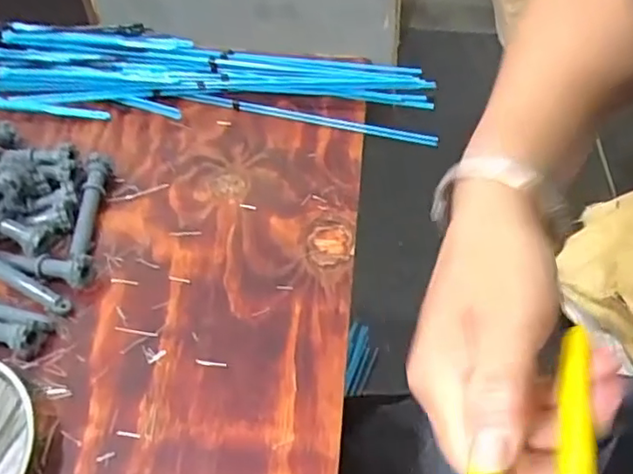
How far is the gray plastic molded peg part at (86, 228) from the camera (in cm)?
41.7
